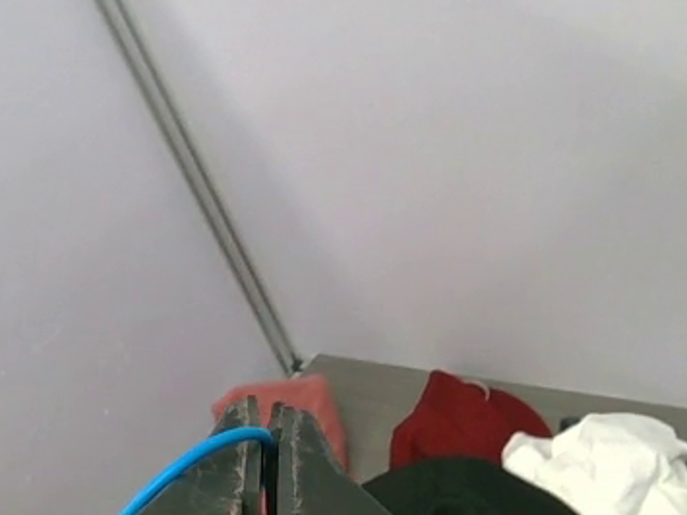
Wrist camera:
Question: Tell me if the point at (564,138) is nearer to the camera than 1 meter.
Answer: yes

Question: depth from camera for the point at (622,510)
Answer: 0.722 meters

Question: Camera-to-point at (70,471) range?
Answer: 0.937 meters

Question: Who is nearer to the camera, the point at (597,103) or the point at (310,55)?
Answer: the point at (597,103)

Question: Along the viewing direction, how far away is the point at (405,157)?
Answer: 0.875 meters

Question: Is the point at (475,277) in excess of 0.6 meters from the lens?
Answer: yes

Question: distance between the point at (475,277) and the point at (564,138)?
Answer: 0.227 meters

